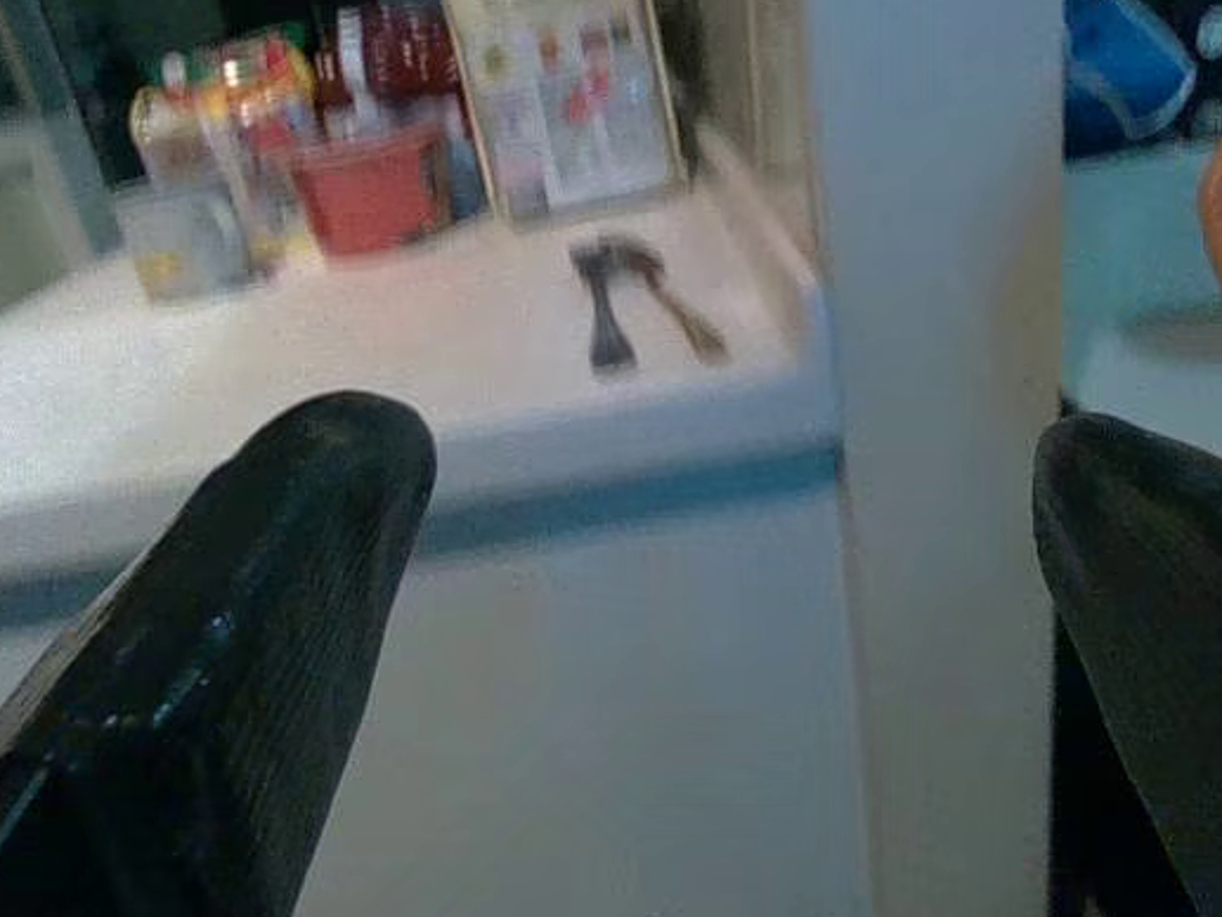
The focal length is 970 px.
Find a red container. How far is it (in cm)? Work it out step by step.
Position in the image: (405, 209)
Edge pixels: (305, 207), (444, 179)
Size in the image = √((444 − 305)² + (207 − 179)²) = 142 px
Actual size ≈ 10.0 cm
Depth = focal length × actual size ÷ size in the image = 970 × 10.0 ÷ 142 = 68.3 cm
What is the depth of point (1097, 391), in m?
0.506
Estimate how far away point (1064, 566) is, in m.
0.096
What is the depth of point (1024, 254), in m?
0.380
